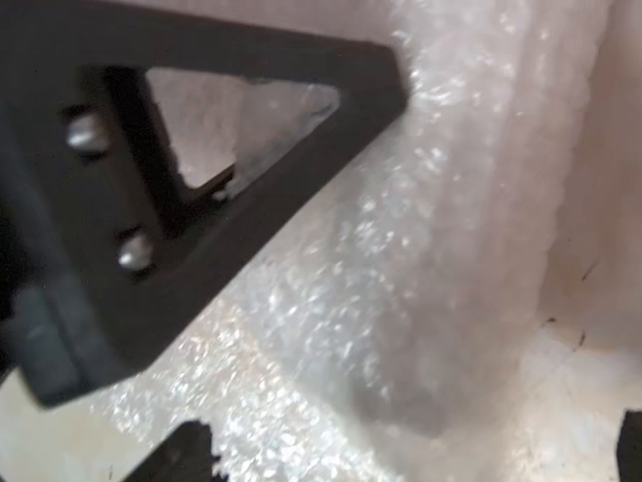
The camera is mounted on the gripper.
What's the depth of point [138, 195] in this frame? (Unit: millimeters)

The depth is 100 mm.

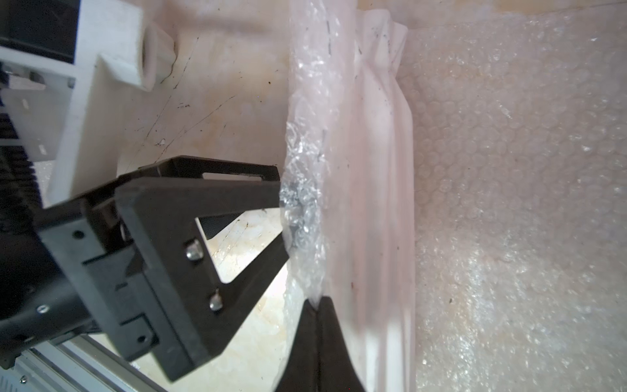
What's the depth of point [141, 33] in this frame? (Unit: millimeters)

The depth is 104 mm.

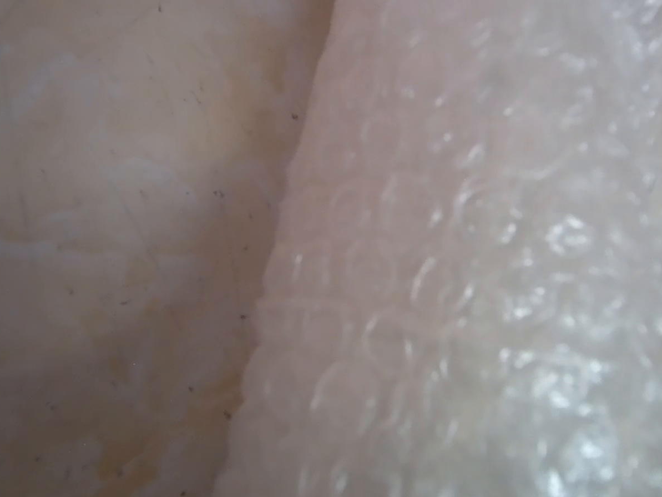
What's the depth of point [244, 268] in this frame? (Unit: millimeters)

The depth is 109 mm.

